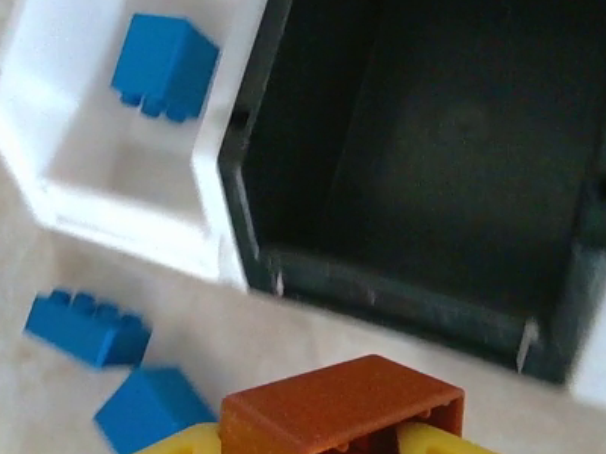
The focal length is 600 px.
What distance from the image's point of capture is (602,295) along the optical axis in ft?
0.528

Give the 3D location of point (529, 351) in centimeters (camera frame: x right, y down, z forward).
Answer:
(7.2, 4.0, 18.9)

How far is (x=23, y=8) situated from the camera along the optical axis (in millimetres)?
248

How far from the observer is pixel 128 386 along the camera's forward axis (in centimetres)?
25.1

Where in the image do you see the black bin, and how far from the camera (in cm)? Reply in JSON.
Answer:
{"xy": [465, 123], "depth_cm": 24.4}

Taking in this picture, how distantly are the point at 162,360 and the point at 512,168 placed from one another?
0.179 m

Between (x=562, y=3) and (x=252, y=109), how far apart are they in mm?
137

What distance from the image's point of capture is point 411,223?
245mm

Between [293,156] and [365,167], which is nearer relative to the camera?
[293,156]

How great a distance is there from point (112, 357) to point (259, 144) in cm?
13.0

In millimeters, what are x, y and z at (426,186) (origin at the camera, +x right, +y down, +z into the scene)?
(51, -16, 246)

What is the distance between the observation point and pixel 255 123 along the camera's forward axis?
19.6cm

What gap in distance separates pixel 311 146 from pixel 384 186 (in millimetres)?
39

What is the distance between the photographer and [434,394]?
0.291 ft

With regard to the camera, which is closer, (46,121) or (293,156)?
(293,156)

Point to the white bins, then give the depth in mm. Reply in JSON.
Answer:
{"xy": [87, 168], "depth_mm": 295}

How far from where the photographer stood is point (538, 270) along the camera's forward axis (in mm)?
223

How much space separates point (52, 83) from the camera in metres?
0.268

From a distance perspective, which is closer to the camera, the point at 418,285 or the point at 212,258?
the point at 418,285
